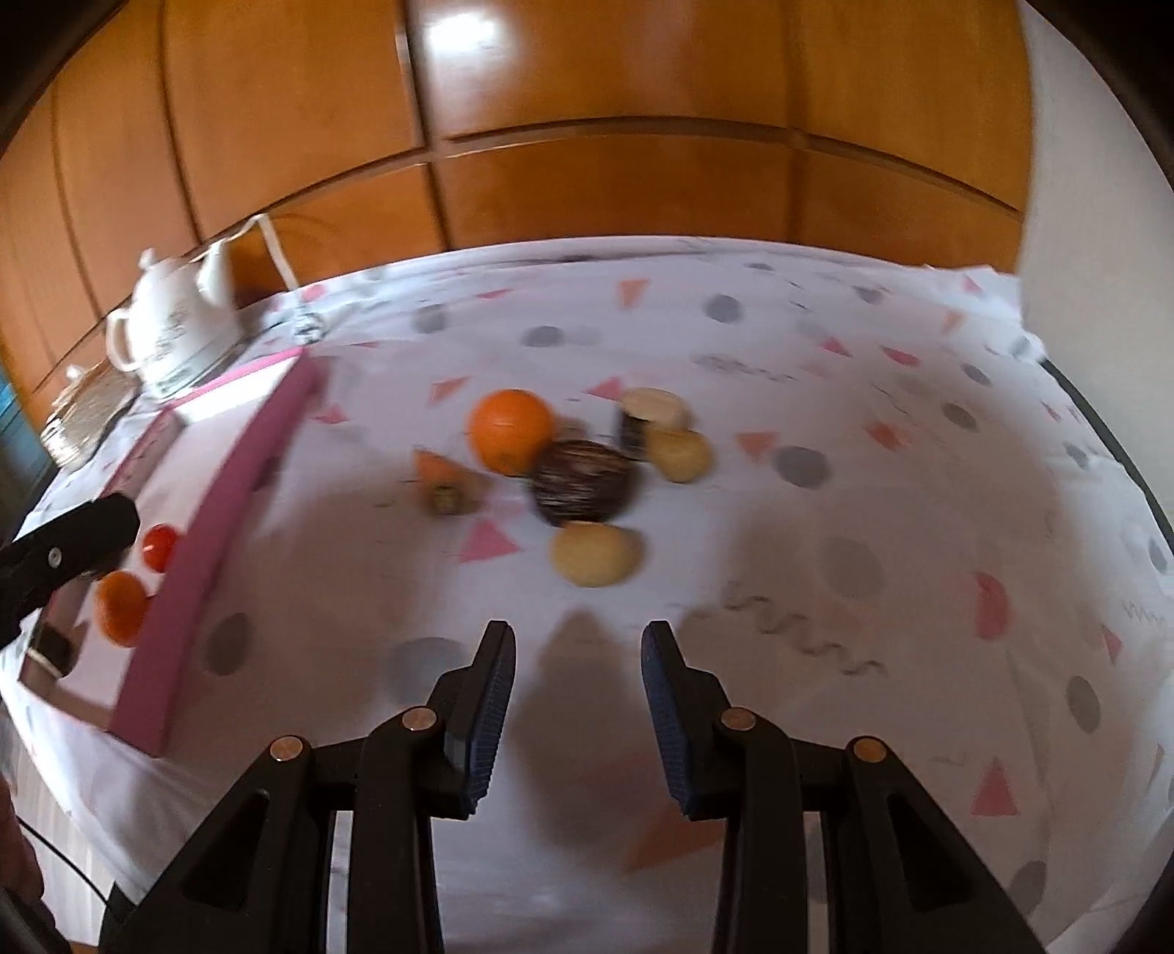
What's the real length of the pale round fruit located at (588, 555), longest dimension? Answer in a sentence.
That's around 1.3in.

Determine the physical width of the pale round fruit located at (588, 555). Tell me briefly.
Looks like 0.9in.

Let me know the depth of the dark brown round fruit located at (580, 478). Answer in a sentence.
Its depth is about 7.1in.

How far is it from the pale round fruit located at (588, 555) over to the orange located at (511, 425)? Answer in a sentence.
That's roughly 2.9in.

